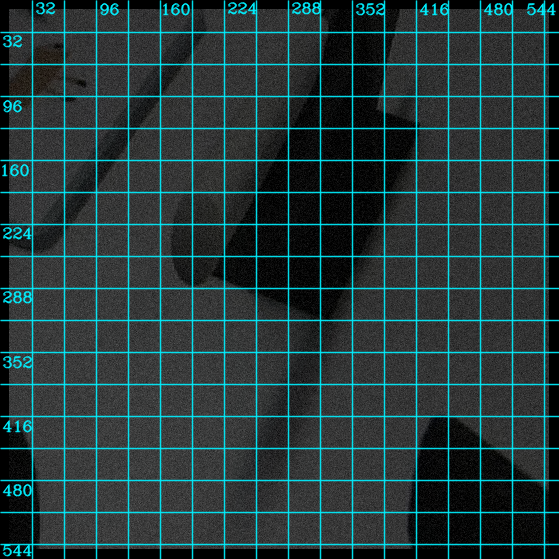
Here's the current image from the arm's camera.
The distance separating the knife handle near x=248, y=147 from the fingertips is 17 centimetres.
